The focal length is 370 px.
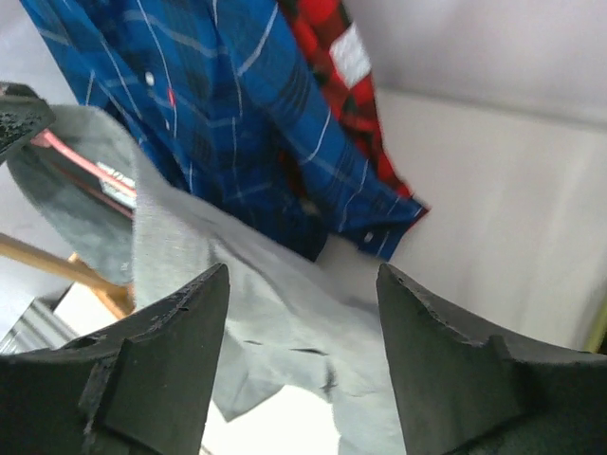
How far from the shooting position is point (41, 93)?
0.66 m

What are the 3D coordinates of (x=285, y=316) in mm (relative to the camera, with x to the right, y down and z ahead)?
(-11, 47, 196)

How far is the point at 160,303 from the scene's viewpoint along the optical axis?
0.10 meters

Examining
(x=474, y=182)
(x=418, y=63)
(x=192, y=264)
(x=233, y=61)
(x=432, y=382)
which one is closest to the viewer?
(x=432, y=382)

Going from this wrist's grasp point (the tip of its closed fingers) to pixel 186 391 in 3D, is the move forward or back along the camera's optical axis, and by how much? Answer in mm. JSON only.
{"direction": "back", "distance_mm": 54}

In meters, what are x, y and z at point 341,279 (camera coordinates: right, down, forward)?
(0.057, 0.084, 0.599)

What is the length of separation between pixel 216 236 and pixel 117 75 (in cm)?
49.5

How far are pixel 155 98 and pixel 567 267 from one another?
63.2 cm

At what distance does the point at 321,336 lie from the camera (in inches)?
7.73

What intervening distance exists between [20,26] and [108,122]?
61.8 cm

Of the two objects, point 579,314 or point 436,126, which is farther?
point 436,126

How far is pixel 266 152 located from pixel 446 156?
31.5 cm

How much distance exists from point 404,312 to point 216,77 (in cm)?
39.5

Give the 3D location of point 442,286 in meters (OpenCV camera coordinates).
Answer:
(0.202, 0.088, 0.548)

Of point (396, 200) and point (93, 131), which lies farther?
point (396, 200)

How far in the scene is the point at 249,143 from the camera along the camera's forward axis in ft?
1.73

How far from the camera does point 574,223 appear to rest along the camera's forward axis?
0.54 metres

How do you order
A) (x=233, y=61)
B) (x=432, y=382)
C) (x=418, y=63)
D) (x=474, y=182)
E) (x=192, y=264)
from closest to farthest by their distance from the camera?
(x=432, y=382), (x=192, y=264), (x=233, y=61), (x=474, y=182), (x=418, y=63)

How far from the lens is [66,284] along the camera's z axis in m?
0.81

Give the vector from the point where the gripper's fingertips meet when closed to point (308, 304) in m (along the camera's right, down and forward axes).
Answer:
(0.003, 0.024, 0.045)

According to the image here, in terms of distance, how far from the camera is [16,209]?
27.42 inches

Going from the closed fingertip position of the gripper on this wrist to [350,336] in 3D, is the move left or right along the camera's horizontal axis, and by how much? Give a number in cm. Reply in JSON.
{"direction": "right", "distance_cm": 2.5}

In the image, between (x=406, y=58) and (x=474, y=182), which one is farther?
(x=406, y=58)

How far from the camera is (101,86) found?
593 mm

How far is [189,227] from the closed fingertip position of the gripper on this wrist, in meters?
0.07

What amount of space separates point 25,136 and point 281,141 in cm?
35.6

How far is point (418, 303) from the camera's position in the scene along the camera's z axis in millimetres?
99
